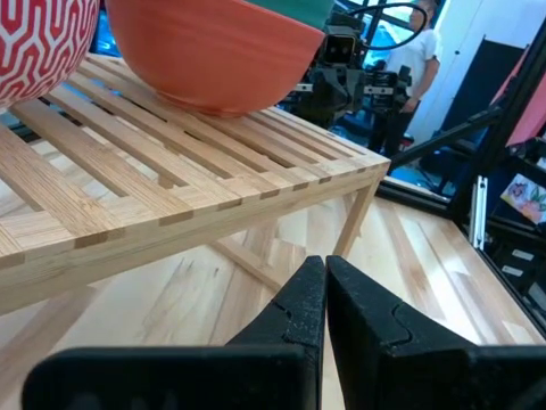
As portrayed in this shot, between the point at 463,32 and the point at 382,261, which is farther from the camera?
the point at 463,32

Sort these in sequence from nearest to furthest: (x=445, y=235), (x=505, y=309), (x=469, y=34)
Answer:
(x=505, y=309) < (x=445, y=235) < (x=469, y=34)

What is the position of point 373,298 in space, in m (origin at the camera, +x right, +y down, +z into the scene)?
(0.021, 0.019, 0.075)

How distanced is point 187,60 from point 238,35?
0.111 ft

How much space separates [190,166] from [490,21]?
5.190 m

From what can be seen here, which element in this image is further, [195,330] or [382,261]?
[382,261]

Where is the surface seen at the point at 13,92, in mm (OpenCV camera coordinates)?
(-92, -40, 134)

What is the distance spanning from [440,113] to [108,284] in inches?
176.56

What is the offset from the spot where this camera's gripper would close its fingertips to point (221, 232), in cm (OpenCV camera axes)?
(-3.7, -0.8, 4.9)

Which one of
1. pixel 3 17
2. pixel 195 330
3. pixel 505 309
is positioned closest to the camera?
pixel 3 17

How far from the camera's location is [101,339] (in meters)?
0.283

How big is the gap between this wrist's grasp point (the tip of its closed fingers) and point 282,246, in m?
0.386

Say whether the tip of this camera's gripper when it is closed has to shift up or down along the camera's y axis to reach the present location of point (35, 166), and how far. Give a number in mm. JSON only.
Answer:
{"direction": "up", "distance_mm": 33}

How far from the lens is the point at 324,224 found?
59.6 centimetres

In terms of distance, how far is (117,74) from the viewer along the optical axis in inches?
10.99

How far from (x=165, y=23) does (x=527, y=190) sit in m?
3.457

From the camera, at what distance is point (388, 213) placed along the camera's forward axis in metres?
0.742

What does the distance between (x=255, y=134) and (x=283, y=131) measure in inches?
1.51

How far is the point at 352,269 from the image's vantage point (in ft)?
0.305

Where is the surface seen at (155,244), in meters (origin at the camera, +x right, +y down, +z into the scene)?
(-0.040, 0.014, 0.128)

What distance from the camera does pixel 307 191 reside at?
208 millimetres

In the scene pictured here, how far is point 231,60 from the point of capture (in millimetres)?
214

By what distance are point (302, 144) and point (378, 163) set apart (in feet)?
0.218

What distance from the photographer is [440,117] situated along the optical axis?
4.156 m

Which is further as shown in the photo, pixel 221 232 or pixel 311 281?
pixel 221 232

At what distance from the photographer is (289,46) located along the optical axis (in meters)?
0.218

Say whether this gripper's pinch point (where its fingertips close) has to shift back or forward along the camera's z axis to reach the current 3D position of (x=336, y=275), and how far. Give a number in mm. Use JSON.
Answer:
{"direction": "back", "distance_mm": 20}
